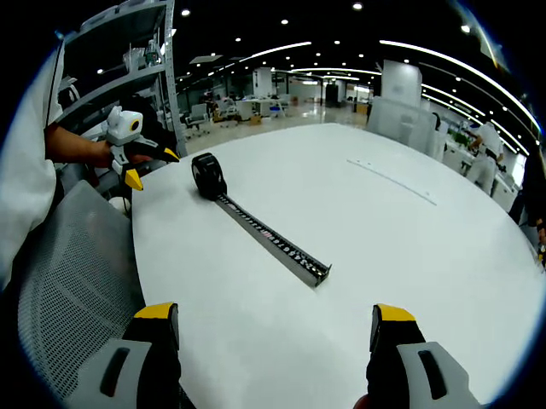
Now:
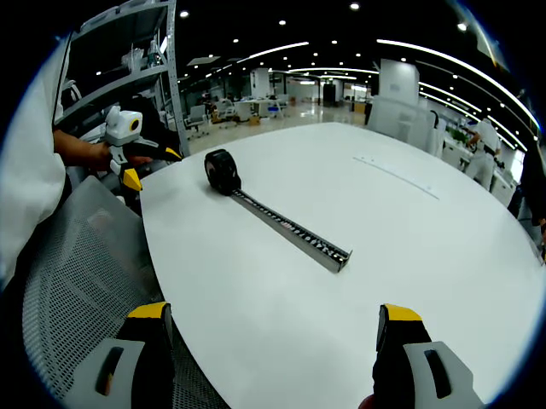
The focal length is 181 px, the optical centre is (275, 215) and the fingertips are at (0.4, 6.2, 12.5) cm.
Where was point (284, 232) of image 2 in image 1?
[264, 241]
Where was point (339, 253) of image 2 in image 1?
[318, 267]
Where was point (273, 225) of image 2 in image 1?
[253, 233]
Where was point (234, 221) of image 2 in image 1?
[218, 227]
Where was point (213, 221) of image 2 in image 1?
[196, 227]
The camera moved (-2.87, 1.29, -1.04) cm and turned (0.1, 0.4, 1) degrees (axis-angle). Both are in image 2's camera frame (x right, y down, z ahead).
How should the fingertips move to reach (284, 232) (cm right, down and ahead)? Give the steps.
In image 1: (264, 241)
Lens distortion: small
Without the rotation = (264, 241) rotated by (-0.1, -0.4, -1) degrees = (263, 242)
Disparity in x = 263 - 284 = -21 px
Pixels from centre = 263 - 275 = -12 px
Depth = (focal length × move right - pixels from centre × move ahead) / disparity = (181 × (-2.87) - (-12) × (-1.04)) / (-21) = (-519.47 - 12.48) / (-21) = -531.95 / (-21) = 25.3 cm
Right of the camera = (x - centre x) × depth / focal length = (284 - 275) × 25.3 / 181 = 1.3 cm
Down from the camera = (y - centre y) × depth / focal length = (232 - 215) × 25.3 / 181 = 2.4 cm
Offset = (right, down, depth) - fingertips = (1.3, 2.4, 25.3) - (0.4, 6.2, 12.5) = (0.9, -3.8, 12.8) cm
If I closed now, would that point be between the fingertips? no
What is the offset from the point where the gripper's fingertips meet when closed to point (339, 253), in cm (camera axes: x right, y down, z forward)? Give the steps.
In image 1: (318, 267)
Lens distortion: too large to triangulate
Depth ≈ 21.0 cm
Right of the camera ≈ 7.9 cm
Down from the camera ≈ 4.7 cm
Offset = (right, down, depth) - fingertips = (7.9, 4.7, 21.0) - (0.4, 6.2, 12.5) = (7.5, -1.5, 8.5) cm
If I closed now, would that point be between the fingertips? no
